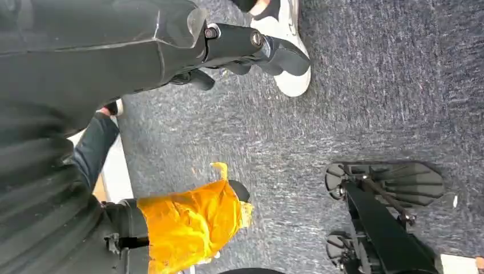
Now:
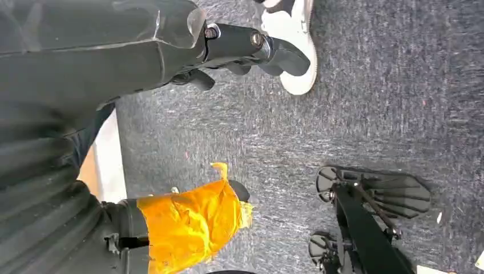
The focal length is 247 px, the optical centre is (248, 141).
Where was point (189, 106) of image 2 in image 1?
[190, 122]
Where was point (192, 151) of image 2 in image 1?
[198, 166]
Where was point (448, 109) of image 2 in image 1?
[446, 91]
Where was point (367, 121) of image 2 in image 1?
[367, 113]
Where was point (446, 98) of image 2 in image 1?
[442, 80]
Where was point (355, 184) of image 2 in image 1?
[364, 177]
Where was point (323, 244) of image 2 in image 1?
[341, 243]
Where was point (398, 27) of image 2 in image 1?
[383, 17]
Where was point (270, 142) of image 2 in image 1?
[274, 147]
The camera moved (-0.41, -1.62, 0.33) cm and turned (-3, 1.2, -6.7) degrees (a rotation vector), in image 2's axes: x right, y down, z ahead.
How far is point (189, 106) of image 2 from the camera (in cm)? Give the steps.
In image 1: (190, 122)
Lens distortion: small
Without the rotation = (190, 122) rotated by (3, -1.2, 6.7) degrees = (188, 102)
Disparity in y = 102 - 106 = -4 px, too small to triangulate
Depth by eye ≈ 87.4 cm
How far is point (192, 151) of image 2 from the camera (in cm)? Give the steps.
In image 1: (198, 166)
Lens distortion: small
Without the rotation = (198, 166) rotated by (3, -1.2, 6.7) degrees = (191, 147)
Disparity in y = 147 - 151 = -4 px, too small to triangulate
Depth by eye ≈ 92.3 cm
